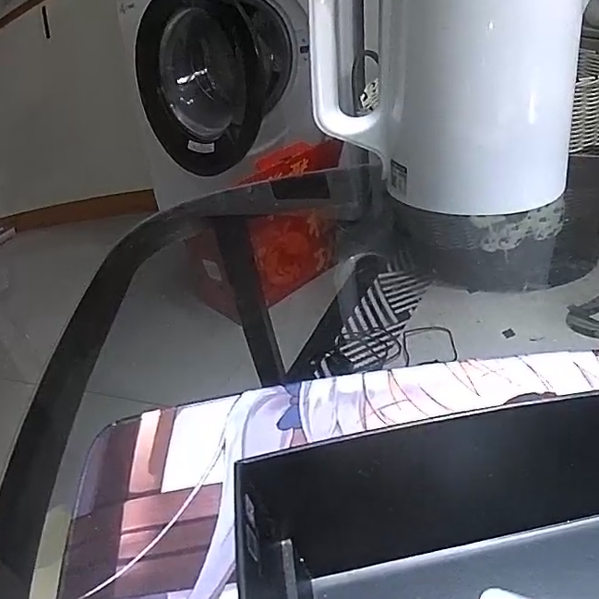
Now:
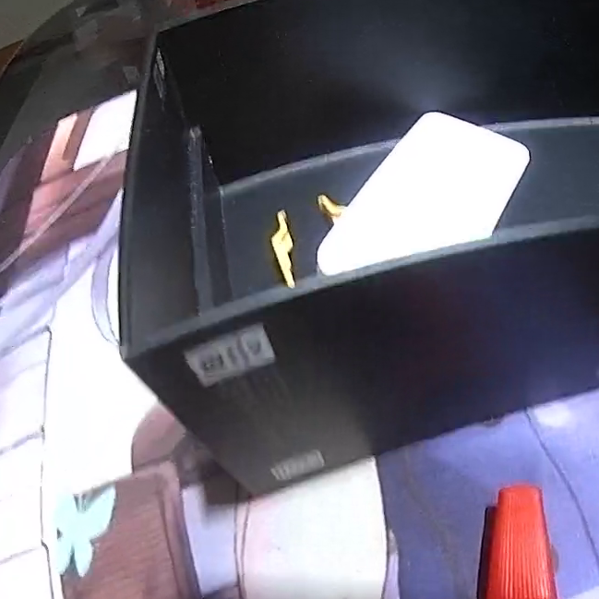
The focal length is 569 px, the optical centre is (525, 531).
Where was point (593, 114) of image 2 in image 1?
out of view
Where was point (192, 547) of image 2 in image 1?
out of view
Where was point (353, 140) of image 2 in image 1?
[439, 542]
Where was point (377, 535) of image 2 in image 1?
out of view
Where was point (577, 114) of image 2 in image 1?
out of view
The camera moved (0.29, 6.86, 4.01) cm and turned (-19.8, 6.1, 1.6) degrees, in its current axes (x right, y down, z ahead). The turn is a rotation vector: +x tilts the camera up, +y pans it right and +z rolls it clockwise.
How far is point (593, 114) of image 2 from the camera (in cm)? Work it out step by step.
Same point in image 1: out of view, so can't triangulate
Depth ≈ 17.6 cm
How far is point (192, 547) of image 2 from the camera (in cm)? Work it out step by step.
Same point in image 1: out of view, so can't triangulate
Depth ≈ 12.6 cm
